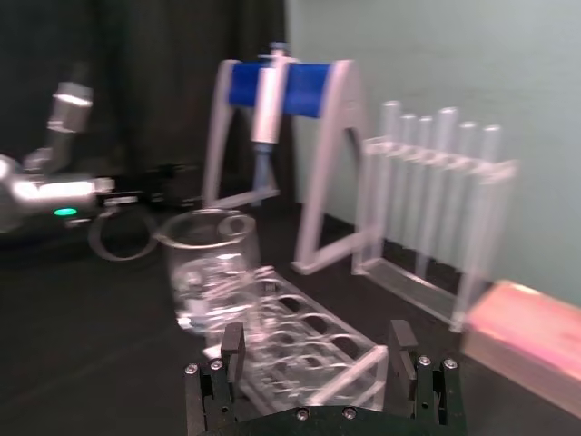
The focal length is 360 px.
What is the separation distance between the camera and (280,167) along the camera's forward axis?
43.46 inches

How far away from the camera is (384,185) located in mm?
446

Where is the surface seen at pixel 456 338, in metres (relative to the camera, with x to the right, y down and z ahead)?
(0.182, 0.131, 0.389)

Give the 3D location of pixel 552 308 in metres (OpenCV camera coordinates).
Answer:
(0.257, 0.088, 0.347)

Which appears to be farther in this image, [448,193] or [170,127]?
[170,127]

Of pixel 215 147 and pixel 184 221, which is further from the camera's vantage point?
pixel 215 147

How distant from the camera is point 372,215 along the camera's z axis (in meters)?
0.47

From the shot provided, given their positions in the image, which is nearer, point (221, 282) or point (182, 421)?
point (182, 421)

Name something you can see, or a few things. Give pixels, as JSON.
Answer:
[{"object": "beaker", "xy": [211, 263]}, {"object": "rack", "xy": [303, 337]}]

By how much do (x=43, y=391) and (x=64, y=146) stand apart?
0.27 meters

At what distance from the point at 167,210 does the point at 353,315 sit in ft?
0.98

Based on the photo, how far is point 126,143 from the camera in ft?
2.96

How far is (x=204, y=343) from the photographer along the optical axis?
387 mm

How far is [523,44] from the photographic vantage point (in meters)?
0.61

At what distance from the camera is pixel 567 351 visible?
0.974 feet

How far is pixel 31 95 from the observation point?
74.3 centimetres

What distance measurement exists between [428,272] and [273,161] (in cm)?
67.9

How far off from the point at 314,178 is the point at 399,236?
538 mm
